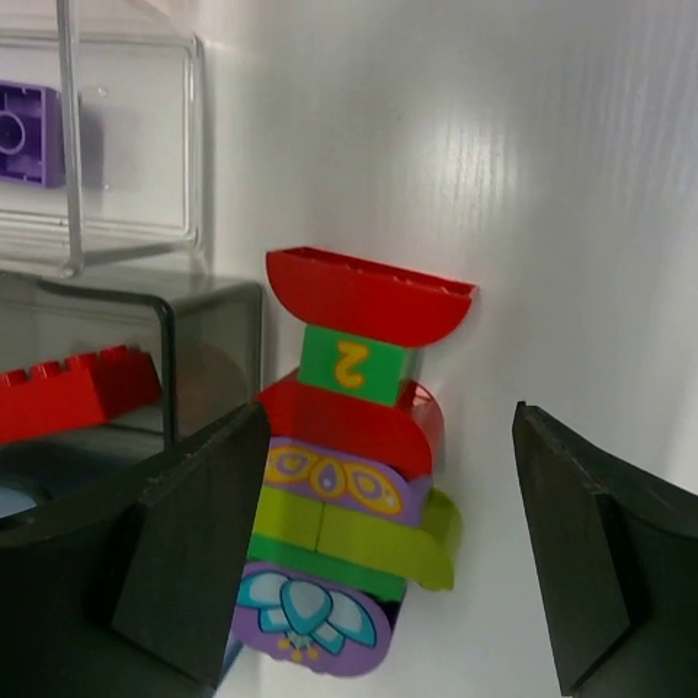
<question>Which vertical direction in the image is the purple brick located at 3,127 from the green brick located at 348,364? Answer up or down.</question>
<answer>up</answer>
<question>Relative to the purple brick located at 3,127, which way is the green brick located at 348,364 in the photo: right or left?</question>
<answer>right</answer>
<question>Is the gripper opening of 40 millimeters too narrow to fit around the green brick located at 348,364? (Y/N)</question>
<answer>N</answer>
